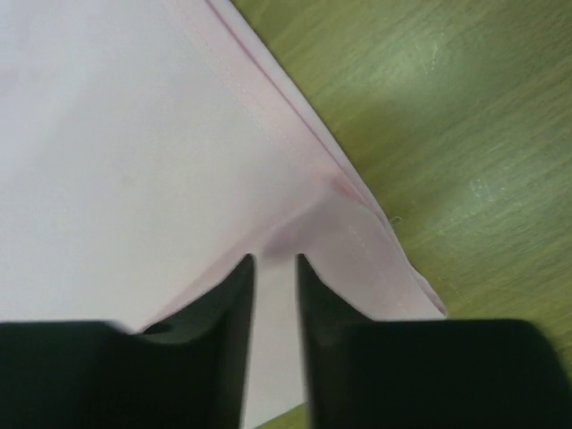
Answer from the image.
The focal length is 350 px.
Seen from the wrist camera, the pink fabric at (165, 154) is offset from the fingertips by 5.7 cm to the left.
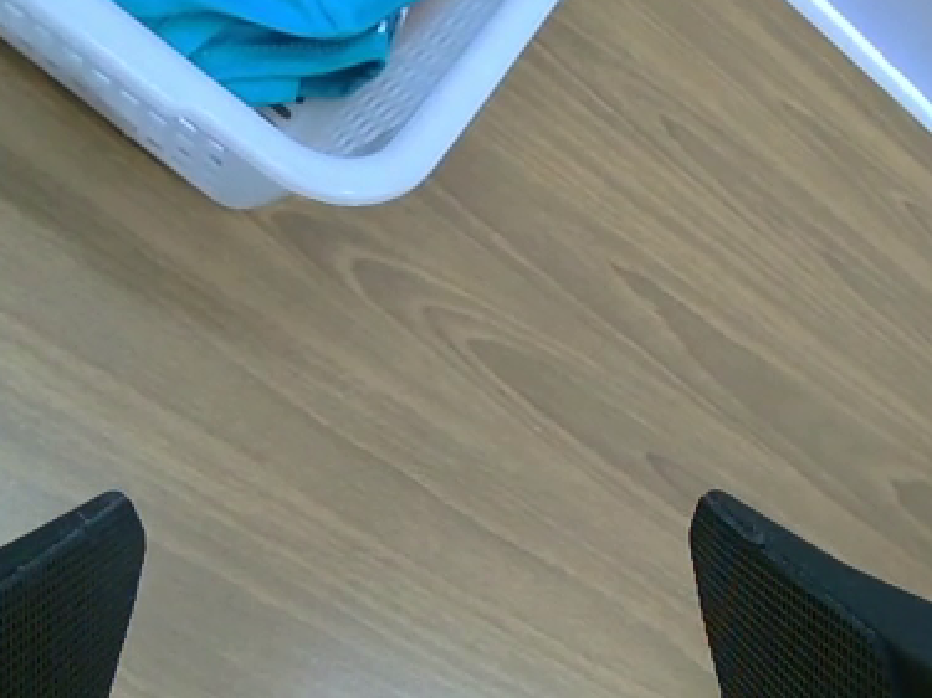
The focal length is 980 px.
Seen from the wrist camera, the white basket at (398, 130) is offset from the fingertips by 0.9 cm to the left.
